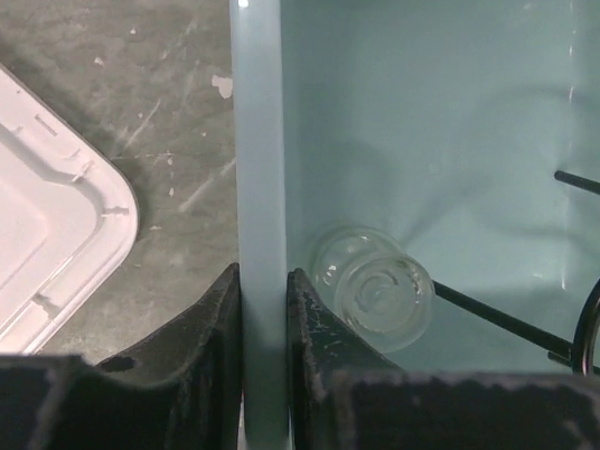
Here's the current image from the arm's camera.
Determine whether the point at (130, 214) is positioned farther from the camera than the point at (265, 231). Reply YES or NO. YES
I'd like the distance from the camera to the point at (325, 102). 260 millimetres
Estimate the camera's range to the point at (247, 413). 113 millimetres
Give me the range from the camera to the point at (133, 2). 238 millimetres
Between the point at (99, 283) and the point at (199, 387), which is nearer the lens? The point at (199, 387)
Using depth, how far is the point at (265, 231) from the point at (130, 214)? 151 millimetres
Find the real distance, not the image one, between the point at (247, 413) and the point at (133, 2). 212 millimetres
